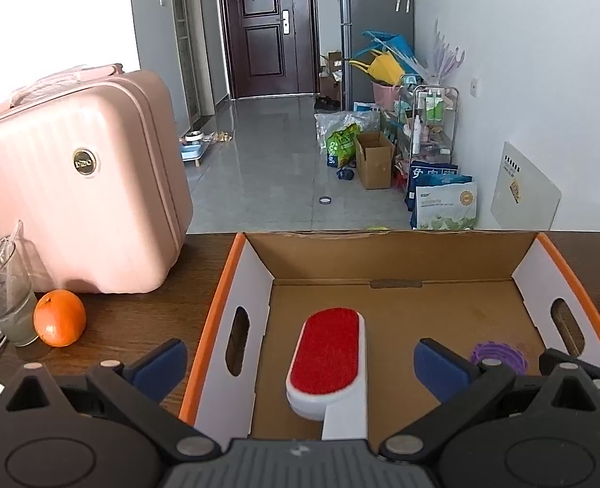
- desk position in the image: <122, 337>
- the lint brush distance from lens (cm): 24.1
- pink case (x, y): <74, 194>
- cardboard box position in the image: <404, 251>
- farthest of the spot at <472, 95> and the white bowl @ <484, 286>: no white bowl visible
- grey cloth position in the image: not in frame
